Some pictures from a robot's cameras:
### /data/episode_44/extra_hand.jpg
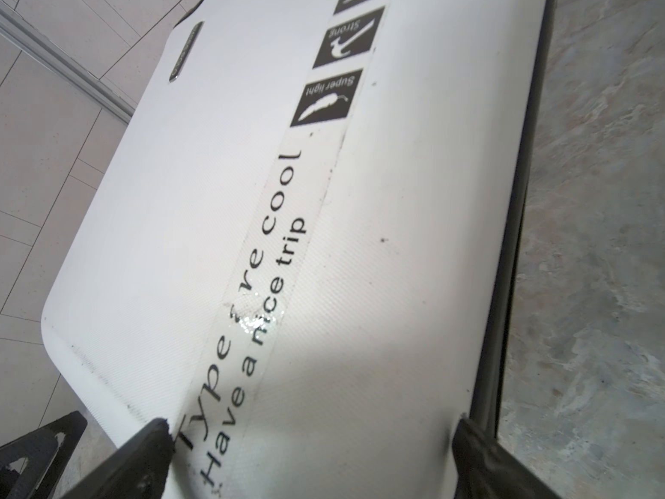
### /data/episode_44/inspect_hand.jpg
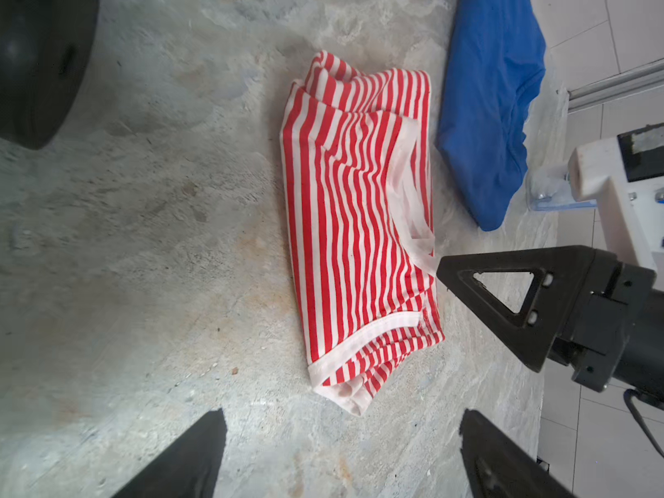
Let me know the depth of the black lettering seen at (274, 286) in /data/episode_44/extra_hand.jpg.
Approximately 9.0 centimeters.
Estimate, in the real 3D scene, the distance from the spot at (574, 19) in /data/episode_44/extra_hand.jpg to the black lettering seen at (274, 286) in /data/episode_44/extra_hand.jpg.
They're about 41.6 centimeters apart.
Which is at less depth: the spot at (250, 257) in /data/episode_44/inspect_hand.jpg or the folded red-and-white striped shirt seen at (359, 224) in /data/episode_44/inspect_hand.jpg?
The spot at (250, 257) in /data/episode_44/inspect_hand.jpg.
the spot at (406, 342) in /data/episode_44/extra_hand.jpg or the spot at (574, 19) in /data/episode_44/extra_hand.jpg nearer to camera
That would be the spot at (406, 342) in /data/episode_44/extra_hand.jpg.
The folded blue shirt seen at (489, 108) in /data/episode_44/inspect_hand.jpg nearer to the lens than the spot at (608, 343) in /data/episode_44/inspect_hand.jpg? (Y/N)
N
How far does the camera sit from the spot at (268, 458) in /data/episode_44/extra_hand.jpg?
It's about 7.3 centimeters away.
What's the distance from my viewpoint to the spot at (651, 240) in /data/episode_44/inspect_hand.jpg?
Roughly 16.7 centimeters from the viewpoint.
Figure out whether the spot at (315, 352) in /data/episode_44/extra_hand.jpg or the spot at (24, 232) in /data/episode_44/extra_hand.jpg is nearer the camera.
The spot at (315, 352) in /data/episode_44/extra_hand.jpg is in front.
